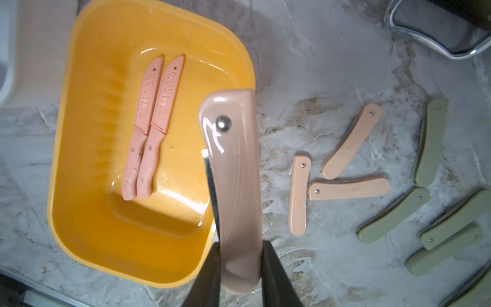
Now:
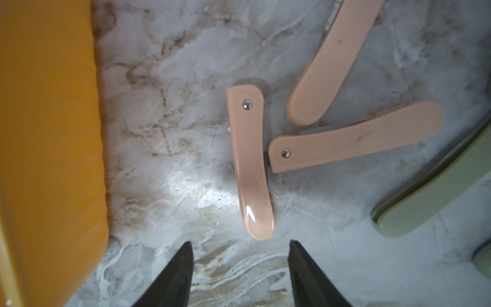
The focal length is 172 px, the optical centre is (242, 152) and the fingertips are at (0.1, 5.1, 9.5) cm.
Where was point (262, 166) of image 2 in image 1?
[305, 195]
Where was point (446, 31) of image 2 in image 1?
[393, 148]
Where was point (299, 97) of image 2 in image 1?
[327, 167]
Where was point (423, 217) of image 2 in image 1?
[380, 234]
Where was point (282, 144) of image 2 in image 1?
[316, 186]
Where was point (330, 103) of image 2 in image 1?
[341, 171]
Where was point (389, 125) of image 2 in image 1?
[367, 186]
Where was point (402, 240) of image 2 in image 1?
[370, 247]
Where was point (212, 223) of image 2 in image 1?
[268, 223]
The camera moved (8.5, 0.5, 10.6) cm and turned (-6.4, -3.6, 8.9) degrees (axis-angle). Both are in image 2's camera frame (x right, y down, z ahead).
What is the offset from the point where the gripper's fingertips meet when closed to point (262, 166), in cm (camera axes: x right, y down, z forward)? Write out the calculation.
Match in image 1: (305, 195)
Lens distortion: small
Corrected for the turn = (305, 195) rotated by (6.4, 3.6, -8.9) degrees = (321, 165)
Parallax in x = 321 - 262 = 59 px
Pixels from centre = 321 - 242 = 79 px
Depth = (focal length * move right - pixels from centre * move ahead) / parallax = (172 * 8.5 - 79 * 10.6) / 59 = (1462 - 837.4) / 59 = 624.6 / 59 = 10.6 cm
Right of the camera = (x - centre x) * depth / focal length = (262 - 242) * 10.6 / 172 = 1.2 cm
Down from the camera = (y - centre y) * depth / focal length = (166 - 152) * 10.6 / 172 = 0.9 cm
Offset = (right, down, depth) - fingertips = (1.2, 0.9, 10.6) - (0.1, 5.1, 9.5) = (1.1, -4.2, 1.1) cm
Between the fingers? no
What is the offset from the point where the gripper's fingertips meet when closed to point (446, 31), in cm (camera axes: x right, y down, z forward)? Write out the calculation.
Match in image 1: (393, 148)
Lens distortion: small, but non-square pixels can throw off triangulation
Depth by eye ≈ 9.4 cm
Right of the camera ≈ 11.2 cm
Down from the camera ≈ -6.2 cm
Offset = (right, down, depth) - fingertips = (11.2, -6.2, 9.4) - (0.1, 5.1, 9.5) = (11.1, -11.3, -0.1) cm
Between the fingers? no
